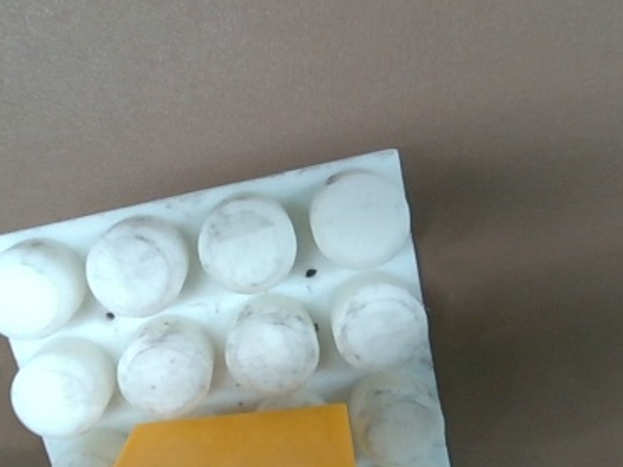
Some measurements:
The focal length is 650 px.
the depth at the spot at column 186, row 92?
18.7 centimetres.

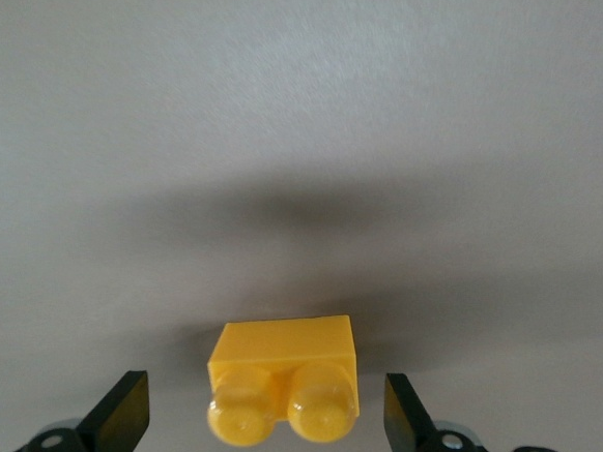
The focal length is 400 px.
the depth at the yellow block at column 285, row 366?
16.8 centimetres.

